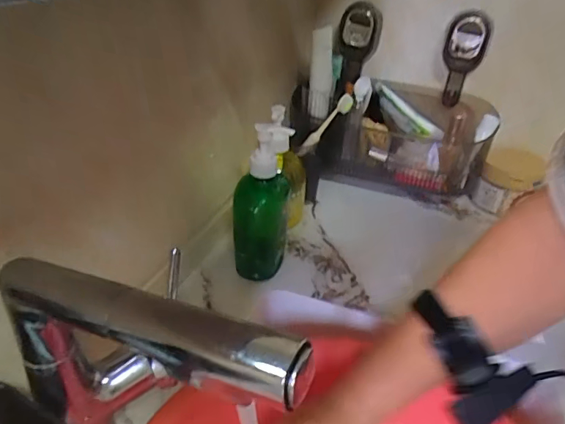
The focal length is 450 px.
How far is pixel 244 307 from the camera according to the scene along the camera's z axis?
0.537m

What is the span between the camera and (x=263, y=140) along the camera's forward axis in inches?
19.63

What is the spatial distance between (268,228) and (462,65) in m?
0.403

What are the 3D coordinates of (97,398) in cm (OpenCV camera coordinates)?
(-13.9, 14.2, 33.4)

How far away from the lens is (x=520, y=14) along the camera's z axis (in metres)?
0.646

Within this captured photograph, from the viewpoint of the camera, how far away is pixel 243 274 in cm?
55.5

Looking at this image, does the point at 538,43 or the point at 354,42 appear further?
the point at 354,42

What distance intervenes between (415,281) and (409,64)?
36.3cm

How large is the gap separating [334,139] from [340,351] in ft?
1.246

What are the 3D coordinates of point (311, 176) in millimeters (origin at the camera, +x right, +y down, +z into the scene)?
(50, -57, 774)

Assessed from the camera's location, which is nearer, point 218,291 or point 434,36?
point 218,291

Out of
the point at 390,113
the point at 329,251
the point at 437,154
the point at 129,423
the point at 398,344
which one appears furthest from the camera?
the point at 390,113

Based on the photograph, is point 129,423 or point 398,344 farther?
point 129,423

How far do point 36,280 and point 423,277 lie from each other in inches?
22.47

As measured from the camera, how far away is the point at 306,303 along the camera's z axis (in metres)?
0.540

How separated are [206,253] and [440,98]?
0.469 m

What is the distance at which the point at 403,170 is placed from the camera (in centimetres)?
70.7

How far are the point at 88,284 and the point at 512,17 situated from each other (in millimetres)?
663

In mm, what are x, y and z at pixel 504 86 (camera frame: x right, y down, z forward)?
(338, -188, 705)

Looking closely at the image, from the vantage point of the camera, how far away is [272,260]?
0.558m

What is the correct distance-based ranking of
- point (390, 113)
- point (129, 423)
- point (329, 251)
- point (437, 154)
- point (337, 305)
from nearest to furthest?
point (129, 423) → point (337, 305) → point (329, 251) → point (437, 154) → point (390, 113)

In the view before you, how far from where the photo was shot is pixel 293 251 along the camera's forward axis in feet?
2.034

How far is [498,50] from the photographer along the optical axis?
26.54 inches
